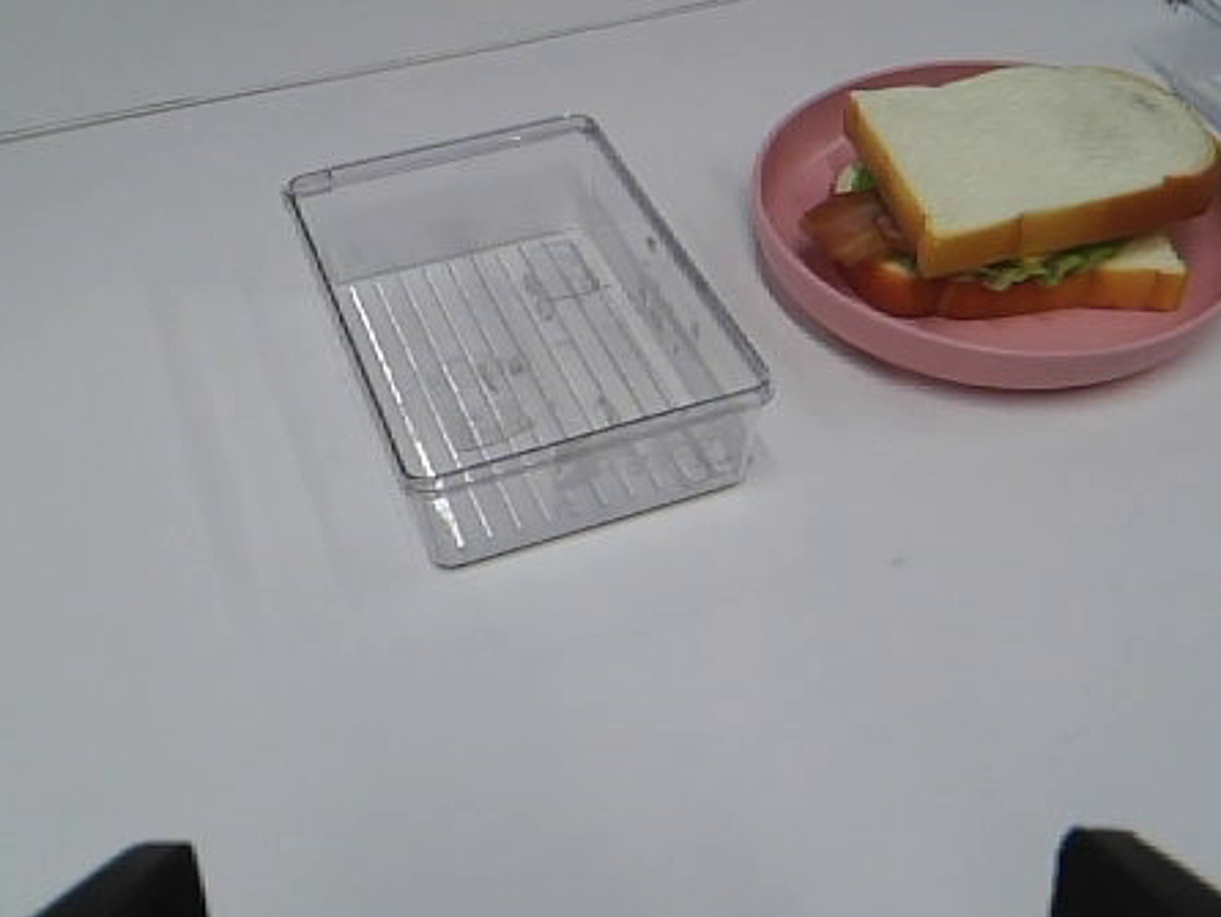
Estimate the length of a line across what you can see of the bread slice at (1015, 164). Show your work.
Actual size ≈ 13.8 cm
Edges: (880, 186), (1210, 134)
Size in pixels = √((1210 − 880)² + (186 − 134)²) = 334 px
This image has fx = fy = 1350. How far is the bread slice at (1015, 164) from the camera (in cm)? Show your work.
Depth = focal length × actual size ÷ size in pixels = 1350 × 13.8 ÷ 334 = 55.8 cm
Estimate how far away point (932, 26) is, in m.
0.722
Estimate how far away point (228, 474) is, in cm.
50.5
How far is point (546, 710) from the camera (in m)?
0.434
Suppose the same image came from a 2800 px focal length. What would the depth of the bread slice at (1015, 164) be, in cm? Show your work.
Depth = focal length × actual size ÷ size in pixels = 2800 × 13.8 ÷ 334 = 115.7 cm
